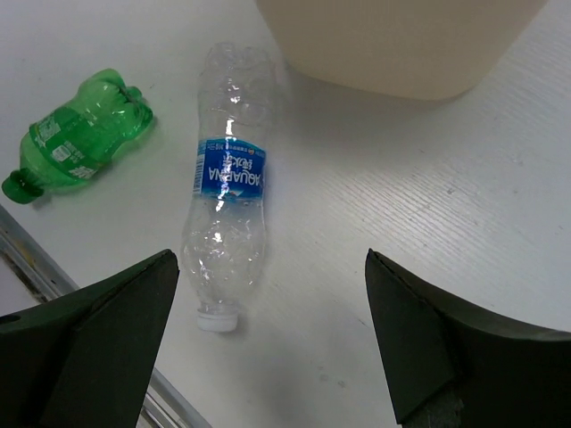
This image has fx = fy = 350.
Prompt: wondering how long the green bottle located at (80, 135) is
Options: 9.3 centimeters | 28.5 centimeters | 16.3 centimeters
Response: 16.3 centimeters

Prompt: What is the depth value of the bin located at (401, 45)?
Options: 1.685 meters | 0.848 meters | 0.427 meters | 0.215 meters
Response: 0.215 meters

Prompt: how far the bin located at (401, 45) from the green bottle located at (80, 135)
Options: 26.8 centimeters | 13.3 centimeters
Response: 26.8 centimeters

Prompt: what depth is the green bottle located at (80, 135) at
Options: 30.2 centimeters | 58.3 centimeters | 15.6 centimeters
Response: 30.2 centimeters

